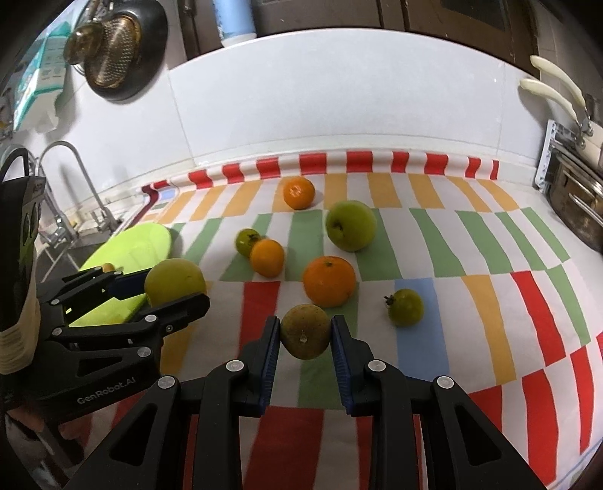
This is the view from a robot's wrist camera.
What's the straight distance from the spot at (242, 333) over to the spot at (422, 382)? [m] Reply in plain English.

Roughly 0.145 meters in a straight line.

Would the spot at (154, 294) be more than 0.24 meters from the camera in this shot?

no

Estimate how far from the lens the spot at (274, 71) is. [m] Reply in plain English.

0.265 meters from the camera.

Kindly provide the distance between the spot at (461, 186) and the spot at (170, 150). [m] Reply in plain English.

I get 0.530 meters.

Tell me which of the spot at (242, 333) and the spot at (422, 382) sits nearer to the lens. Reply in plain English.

The spot at (422, 382) is the nearer one.

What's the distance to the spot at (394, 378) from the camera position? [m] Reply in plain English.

Roughly 0.067 meters.

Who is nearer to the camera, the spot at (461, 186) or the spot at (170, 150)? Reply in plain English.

Pretty sure it's the spot at (461, 186).

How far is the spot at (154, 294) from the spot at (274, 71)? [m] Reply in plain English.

0.341 meters or so.

